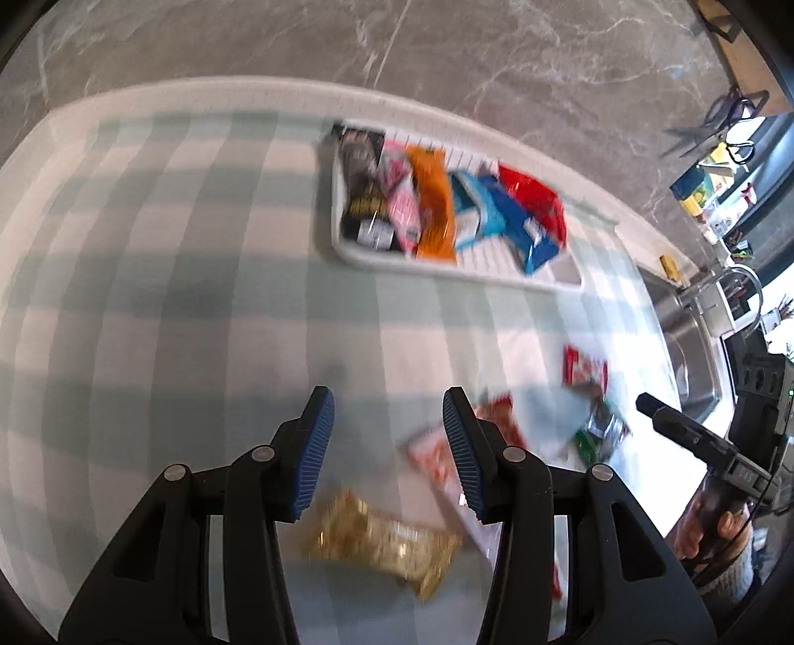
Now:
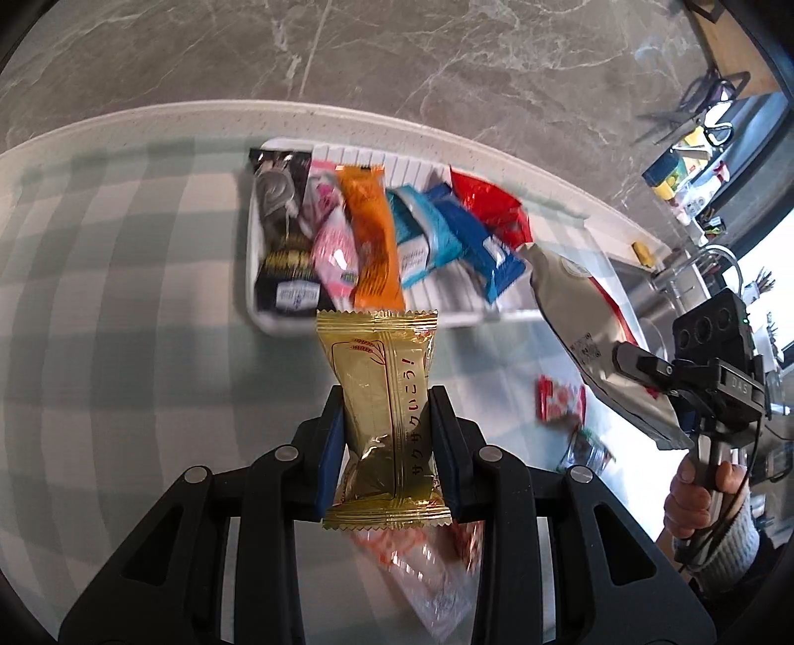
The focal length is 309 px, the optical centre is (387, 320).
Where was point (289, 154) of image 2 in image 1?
[366, 132]
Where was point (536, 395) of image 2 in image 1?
[564, 361]
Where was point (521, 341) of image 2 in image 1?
[552, 312]
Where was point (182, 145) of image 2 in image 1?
[265, 116]
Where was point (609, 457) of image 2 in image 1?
[627, 431]
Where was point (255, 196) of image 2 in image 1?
[338, 160]
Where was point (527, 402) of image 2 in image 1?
[556, 365]
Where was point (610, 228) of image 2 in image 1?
[639, 237]
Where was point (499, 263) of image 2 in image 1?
[536, 243]
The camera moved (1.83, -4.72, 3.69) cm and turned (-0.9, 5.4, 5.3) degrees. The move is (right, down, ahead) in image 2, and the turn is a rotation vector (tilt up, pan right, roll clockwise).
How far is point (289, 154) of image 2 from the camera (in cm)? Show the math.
Same point in image 1: (366, 132)
Lens distortion: too large to triangulate
Depth ≈ 20.9 cm
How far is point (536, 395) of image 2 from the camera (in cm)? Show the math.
Same point in image 1: (564, 361)
Lens distortion: too large to triangulate
Depth ≈ 25.4 cm
